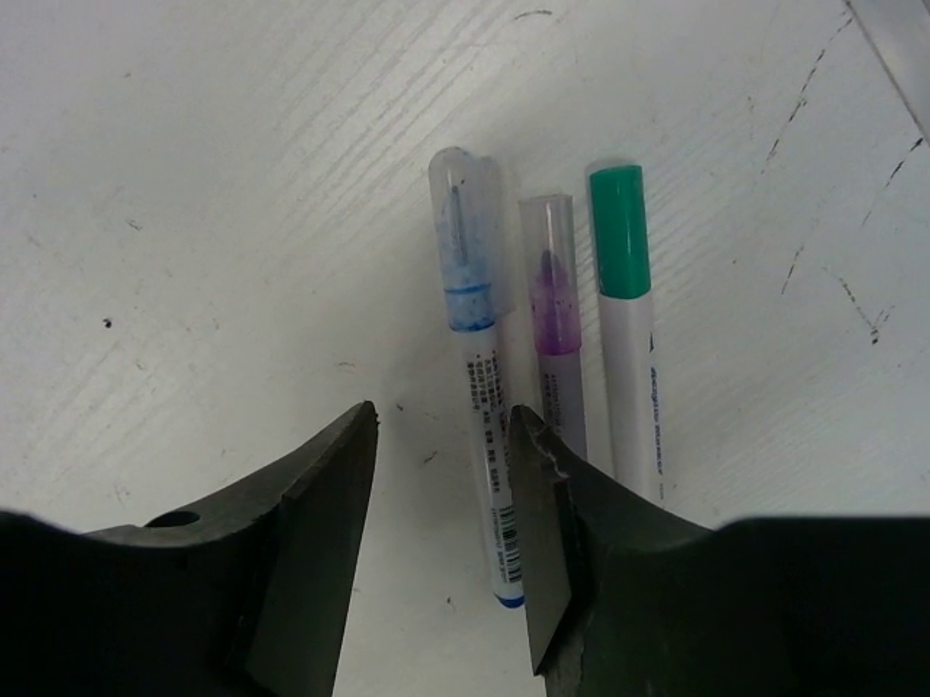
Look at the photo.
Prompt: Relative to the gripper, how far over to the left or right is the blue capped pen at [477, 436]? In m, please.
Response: 0.010m to the right

